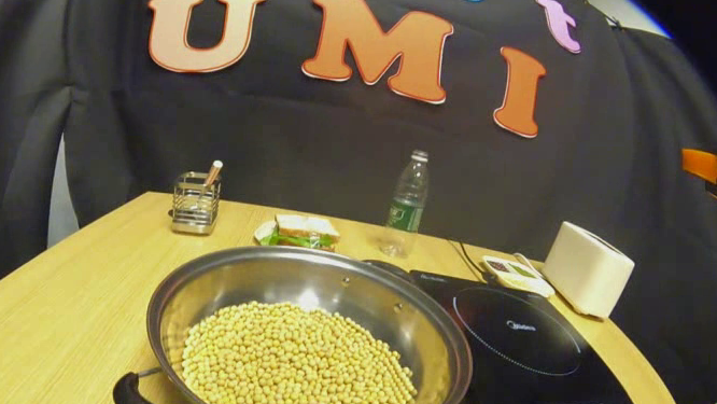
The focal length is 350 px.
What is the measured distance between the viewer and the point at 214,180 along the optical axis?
57.8cm

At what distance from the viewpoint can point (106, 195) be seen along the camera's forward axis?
0.82 m

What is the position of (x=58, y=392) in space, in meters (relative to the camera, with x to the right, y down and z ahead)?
(-0.233, 0.166, 0.154)

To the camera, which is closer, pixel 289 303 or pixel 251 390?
pixel 251 390

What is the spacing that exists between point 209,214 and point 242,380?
402mm

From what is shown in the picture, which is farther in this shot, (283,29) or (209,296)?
(283,29)

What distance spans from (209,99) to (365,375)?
0.83 metres

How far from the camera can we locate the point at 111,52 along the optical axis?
74.3 cm

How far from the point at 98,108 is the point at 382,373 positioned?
1021mm

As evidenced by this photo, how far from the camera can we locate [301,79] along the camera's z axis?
836 millimetres

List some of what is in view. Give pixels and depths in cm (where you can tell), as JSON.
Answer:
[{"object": "bottle", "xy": [408, 204], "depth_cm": 67.6}, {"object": "light wood-grain table", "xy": [30, 357], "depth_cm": 17.2}, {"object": "toaster", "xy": [588, 268]}, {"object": "shiny silver pot", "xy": [310, 316], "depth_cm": 36.4}, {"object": "cooktop", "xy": [543, 357]}]

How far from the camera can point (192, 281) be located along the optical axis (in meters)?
0.29

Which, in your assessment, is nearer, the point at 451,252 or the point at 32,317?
the point at 32,317

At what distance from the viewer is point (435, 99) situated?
2.840 ft

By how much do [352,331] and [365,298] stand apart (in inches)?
1.84

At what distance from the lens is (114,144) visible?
32.67 inches

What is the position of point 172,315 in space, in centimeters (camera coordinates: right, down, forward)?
(-15.7, 10.8, 24.8)

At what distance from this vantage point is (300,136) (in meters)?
0.88
